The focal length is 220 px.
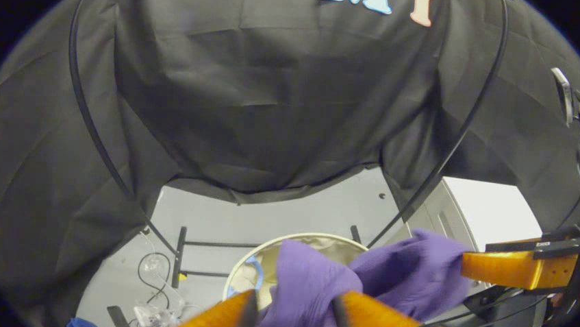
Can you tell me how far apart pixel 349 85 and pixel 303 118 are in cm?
27.1

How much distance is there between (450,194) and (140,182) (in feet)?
4.46

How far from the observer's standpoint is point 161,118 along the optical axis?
845 millimetres

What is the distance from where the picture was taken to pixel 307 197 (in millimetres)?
1188

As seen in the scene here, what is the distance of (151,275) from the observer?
0.66 meters

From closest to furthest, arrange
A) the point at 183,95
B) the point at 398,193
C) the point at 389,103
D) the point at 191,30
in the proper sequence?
the point at 191,30, the point at 183,95, the point at 389,103, the point at 398,193

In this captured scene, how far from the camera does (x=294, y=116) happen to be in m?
0.94

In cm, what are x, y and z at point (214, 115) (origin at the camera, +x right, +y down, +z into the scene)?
(-31.7, -23.6, 87.1)

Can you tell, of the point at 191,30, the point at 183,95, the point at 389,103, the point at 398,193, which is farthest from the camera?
the point at 398,193

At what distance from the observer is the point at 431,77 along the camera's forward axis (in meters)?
0.93

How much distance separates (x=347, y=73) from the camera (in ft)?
2.78

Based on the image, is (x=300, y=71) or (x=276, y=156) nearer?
(x=300, y=71)

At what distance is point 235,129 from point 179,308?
2.876 ft

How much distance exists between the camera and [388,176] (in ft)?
4.61

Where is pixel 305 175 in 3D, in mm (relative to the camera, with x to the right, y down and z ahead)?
(88, 77, 1211)

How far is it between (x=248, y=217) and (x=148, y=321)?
729mm

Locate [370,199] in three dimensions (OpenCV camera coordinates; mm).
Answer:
(476, 235, 1205)

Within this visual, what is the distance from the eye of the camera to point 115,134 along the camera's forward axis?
2.446 feet

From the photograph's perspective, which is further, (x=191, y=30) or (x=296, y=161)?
(x=296, y=161)

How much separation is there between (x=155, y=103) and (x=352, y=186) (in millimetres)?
1190

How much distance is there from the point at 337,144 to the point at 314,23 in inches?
26.50

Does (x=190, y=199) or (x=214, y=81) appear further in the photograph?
(x=190, y=199)

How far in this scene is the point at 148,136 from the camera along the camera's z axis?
0.90 meters
